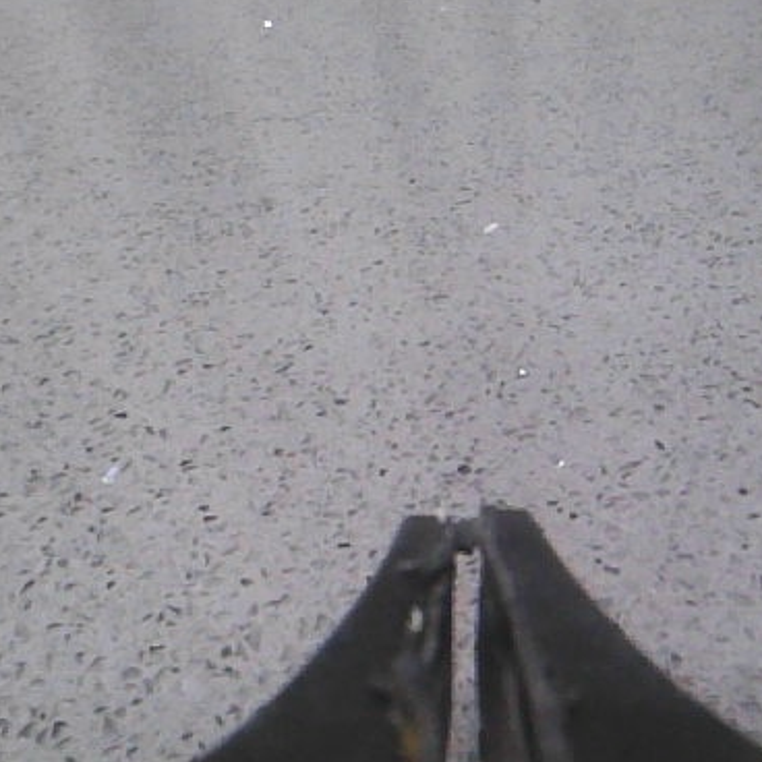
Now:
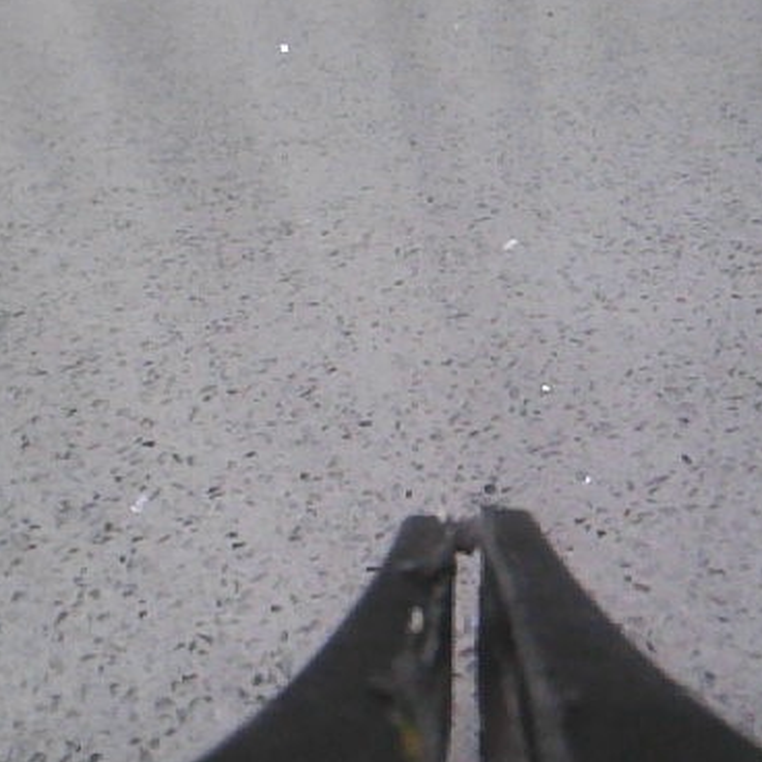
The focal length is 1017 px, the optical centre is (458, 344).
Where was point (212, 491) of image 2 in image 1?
[184, 464]
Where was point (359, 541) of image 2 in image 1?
[331, 517]
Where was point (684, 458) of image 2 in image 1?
[657, 444]
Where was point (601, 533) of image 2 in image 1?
[573, 516]
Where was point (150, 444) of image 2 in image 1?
[122, 415]
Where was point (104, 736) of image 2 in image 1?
[69, 704]
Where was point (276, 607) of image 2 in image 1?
[246, 581]
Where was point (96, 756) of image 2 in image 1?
[60, 724]
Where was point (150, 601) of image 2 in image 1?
[118, 572]
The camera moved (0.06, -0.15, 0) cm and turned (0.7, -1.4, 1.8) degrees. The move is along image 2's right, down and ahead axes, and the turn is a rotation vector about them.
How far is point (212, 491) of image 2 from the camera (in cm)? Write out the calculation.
In image 1: (184, 464)
Lens distortion: small
Corrected for the turn = (184, 464) rotated by (-0.7, 1.4, -1.8) degrees = (214, 484)
Shift in y = 484 − 491 = -7 px, too small to triangulate
Depth ≈ 20.6 cm
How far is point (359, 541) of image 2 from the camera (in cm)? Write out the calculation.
In image 1: (331, 517)
Lens distortion: small
Corrected for the turn = (331, 517) rotated by (-0.7, 1.4, -1.8) degrees = (362, 533)
Shift in y = 533 − 541 = -8 px, too small to triangulate
Depth ≈ 19.0 cm
